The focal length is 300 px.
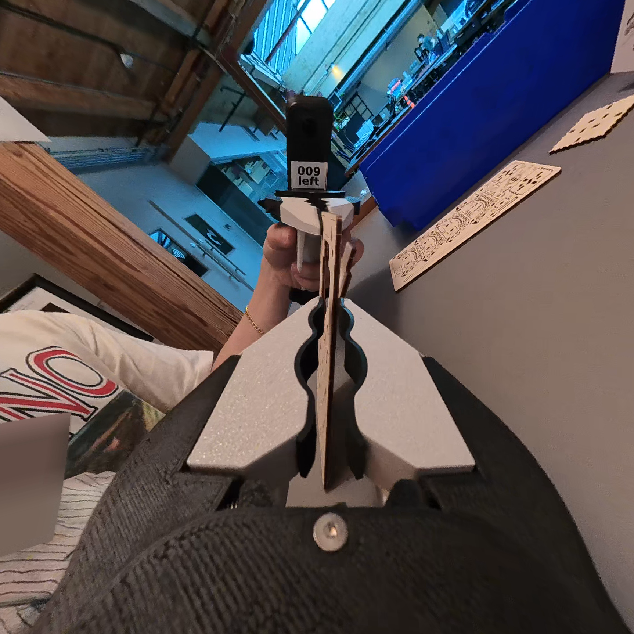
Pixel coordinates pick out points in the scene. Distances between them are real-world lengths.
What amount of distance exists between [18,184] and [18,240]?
15.7 centimetres

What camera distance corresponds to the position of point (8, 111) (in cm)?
86.3

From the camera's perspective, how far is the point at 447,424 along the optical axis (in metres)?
0.07

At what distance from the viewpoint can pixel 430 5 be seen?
4.88m

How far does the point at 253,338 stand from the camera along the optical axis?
1.310ft

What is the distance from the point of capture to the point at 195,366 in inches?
18.72

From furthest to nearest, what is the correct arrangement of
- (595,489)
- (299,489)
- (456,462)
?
(299,489), (595,489), (456,462)

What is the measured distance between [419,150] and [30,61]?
171.00 inches

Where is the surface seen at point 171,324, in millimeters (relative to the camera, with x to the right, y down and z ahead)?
(-435, 27, 915)

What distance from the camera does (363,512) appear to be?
0.05 metres

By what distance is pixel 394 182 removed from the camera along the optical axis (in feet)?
1.15

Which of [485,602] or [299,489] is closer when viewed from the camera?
[485,602]

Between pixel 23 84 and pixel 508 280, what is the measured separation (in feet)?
14.55

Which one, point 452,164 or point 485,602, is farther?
point 452,164

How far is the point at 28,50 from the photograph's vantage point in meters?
2.85

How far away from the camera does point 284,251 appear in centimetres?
30.6

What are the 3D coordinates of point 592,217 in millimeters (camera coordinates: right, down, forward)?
(171, -61, 177)

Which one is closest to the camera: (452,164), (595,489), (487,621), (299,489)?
(487,621)

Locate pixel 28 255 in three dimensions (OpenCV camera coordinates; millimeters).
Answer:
(-2716, -569, 2954)

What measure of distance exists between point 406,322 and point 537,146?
233 millimetres

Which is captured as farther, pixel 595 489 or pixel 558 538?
pixel 595 489

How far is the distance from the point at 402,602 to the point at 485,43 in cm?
65.1

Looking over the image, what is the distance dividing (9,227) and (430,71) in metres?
5.49
